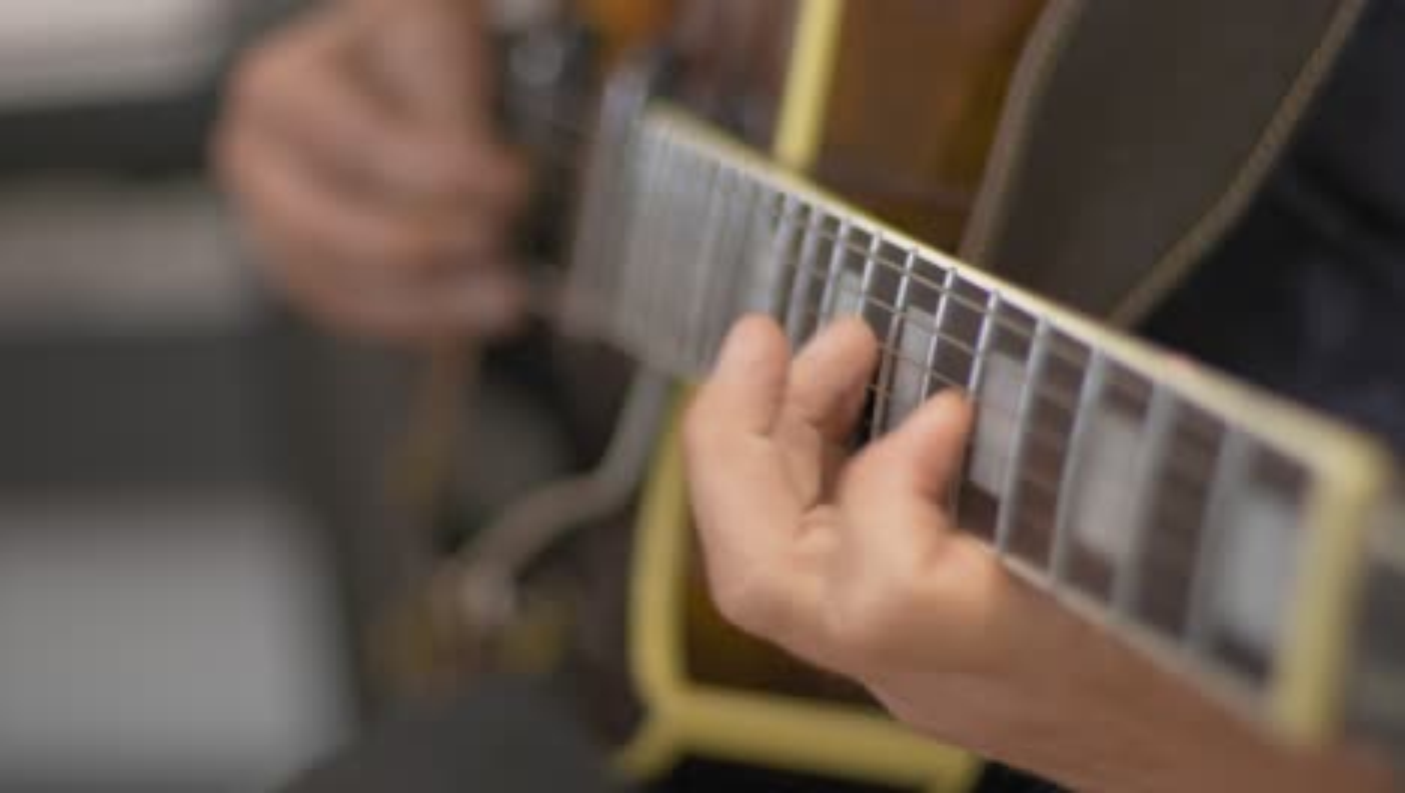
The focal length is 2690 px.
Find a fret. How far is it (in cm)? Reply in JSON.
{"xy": [1022, 437], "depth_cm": 55.9}
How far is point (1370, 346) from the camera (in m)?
0.759
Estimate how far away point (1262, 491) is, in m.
0.491
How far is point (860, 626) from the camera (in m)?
0.584
